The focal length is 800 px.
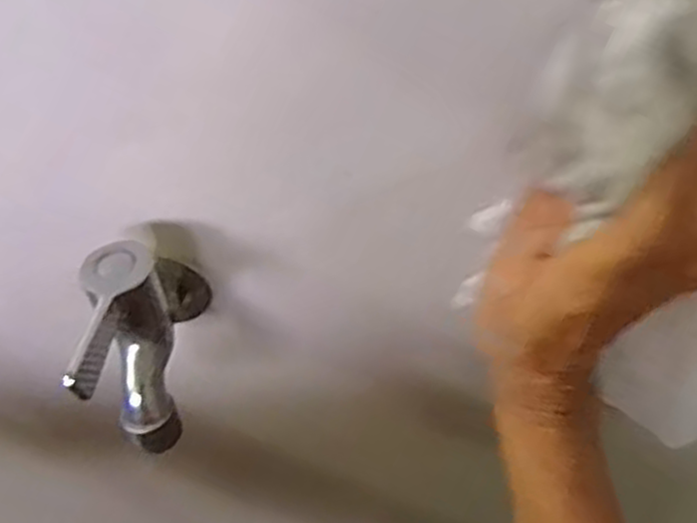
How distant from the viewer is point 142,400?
1.094 feet

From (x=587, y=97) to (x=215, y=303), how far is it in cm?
20.1

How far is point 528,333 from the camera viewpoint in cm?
31.8

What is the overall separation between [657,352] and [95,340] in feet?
0.804

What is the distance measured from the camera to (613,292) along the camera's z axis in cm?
29.7

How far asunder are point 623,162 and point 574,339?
84 millimetres

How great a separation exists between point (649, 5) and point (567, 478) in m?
0.187

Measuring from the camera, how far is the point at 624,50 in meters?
0.252

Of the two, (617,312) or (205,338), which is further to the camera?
(205,338)

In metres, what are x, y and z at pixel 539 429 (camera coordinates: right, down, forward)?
(0.080, 0.070, 0.334)

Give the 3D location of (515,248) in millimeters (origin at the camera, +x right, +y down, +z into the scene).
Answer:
(66, -5, 315)

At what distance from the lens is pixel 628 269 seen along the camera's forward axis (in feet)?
0.946

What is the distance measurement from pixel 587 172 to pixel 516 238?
0.174ft

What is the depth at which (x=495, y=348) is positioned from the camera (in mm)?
337

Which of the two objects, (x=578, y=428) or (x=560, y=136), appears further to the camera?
(x=578, y=428)

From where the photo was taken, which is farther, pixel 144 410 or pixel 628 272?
pixel 144 410

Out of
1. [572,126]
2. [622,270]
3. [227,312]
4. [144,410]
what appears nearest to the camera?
[572,126]

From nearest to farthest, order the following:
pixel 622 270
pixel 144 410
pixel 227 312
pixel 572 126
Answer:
pixel 572 126
pixel 622 270
pixel 144 410
pixel 227 312

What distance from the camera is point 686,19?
24.6 cm

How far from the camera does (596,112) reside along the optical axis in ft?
0.846

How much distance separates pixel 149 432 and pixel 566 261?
182 millimetres

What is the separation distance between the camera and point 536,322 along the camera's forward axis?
0.313 metres

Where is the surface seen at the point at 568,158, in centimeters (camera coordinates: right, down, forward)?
(7.4, -3.5, 26.8)
